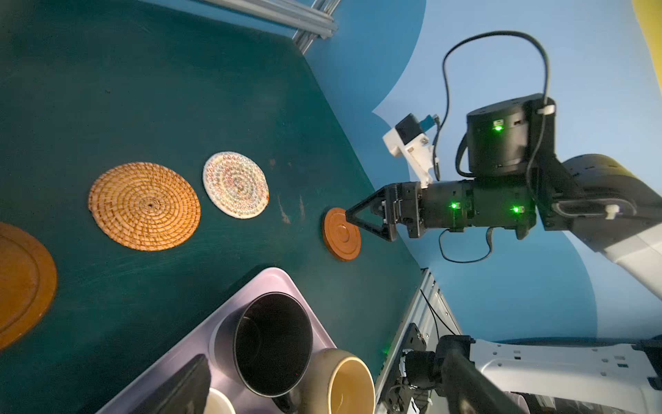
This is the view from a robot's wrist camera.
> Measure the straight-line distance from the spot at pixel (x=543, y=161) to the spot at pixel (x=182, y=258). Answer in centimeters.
40.0 cm.
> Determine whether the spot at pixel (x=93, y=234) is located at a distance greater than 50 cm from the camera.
No.
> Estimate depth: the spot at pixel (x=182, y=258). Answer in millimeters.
284 mm.
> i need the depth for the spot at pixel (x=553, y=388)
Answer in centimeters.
32.2 cm.
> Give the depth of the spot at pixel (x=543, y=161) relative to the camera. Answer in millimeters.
221 mm.
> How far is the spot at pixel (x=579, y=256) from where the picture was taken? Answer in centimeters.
51.8 cm.
